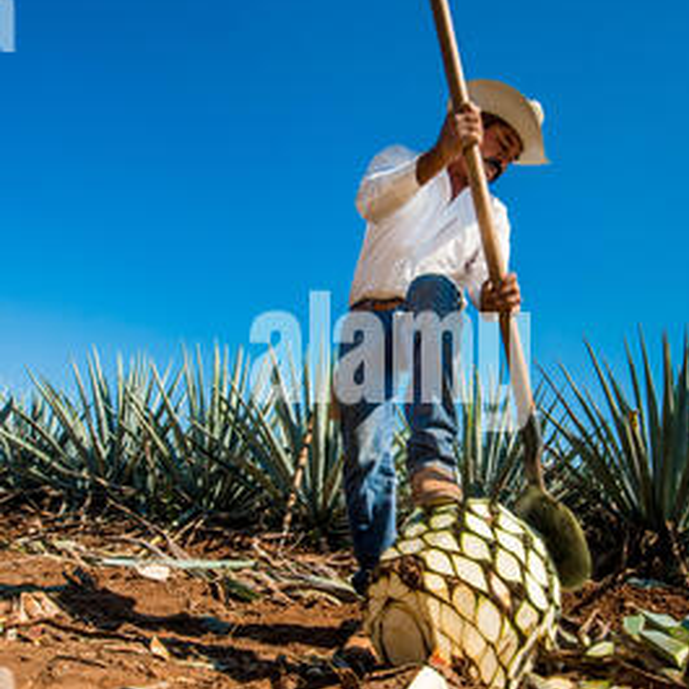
Looking through the camera, the blue jeans @ (x=380, y=412) are about 2.7 m away.
The photo places the long wooden pole handle @ (x=482, y=201) at a depth of 2.4 m.
The man @ (x=419, y=292) appears at a camera distance of 2.6 m.
Seen from the camera, the spot at (x=419, y=620) lies at a depth of 1.7 m.
As far as I can tell, the straw cowboy hat @ (x=513, y=115) is 2.7 m from the camera.
The distance between the camera and the spot at (x=625, y=479) comes out to 3.3 m.
The spot at (x=425, y=607) is at a depth of 1.7 m.
The estimated depth of the spot at (x=510, y=612) from the camera is 1.7 m.
